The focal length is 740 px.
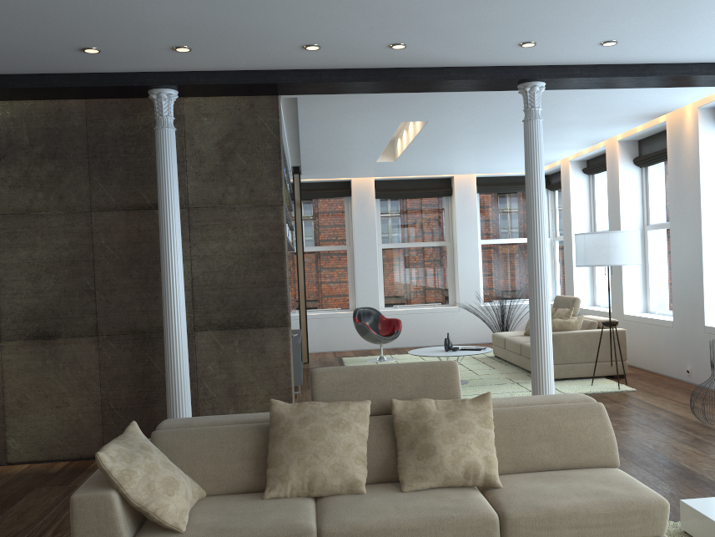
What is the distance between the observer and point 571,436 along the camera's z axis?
3.76m

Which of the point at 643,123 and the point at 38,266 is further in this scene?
the point at 643,123

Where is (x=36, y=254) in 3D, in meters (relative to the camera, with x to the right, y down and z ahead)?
(-2.57, -0.11, 6.01)

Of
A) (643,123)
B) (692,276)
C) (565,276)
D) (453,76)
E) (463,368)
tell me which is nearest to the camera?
(453,76)

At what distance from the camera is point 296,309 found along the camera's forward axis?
13241mm

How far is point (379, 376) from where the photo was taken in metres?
3.85

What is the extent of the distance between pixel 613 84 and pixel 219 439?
14.6 ft

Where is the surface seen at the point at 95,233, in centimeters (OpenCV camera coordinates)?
(-211, -28, 604)

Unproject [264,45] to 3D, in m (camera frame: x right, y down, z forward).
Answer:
(-0.63, -1.51, 5.09)

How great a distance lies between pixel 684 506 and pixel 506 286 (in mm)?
9878

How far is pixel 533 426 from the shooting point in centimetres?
377

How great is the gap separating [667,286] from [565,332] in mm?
1716

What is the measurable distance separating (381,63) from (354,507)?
11.6ft

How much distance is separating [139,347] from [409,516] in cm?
354

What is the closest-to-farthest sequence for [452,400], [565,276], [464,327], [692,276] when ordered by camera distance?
[452,400] → [692,276] → [565,276] → [464,327]

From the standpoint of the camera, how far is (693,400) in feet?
20.1

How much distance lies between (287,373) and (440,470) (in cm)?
284

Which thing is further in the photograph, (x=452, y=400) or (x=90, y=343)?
(x=90, y=343)

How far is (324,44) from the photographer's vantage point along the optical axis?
202 inches

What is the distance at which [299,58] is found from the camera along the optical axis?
542 centimetres

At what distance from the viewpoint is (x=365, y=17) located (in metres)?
4.60

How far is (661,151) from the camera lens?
9.07 meters

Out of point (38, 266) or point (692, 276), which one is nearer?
point (38, 266)
